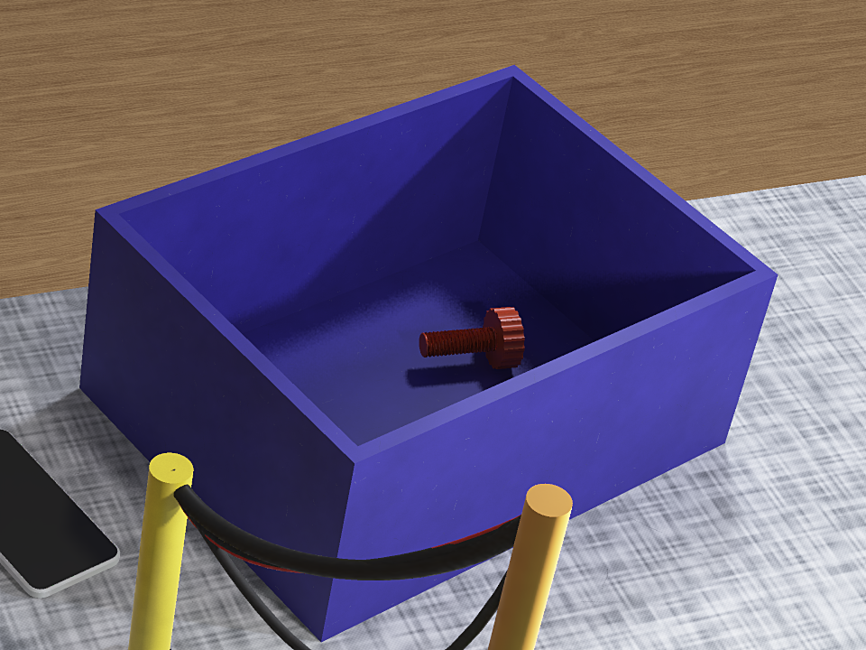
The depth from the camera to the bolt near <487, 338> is 1.94 m.
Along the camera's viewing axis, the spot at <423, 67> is 3.50 m out.
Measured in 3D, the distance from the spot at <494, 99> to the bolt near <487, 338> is 0.19 m.
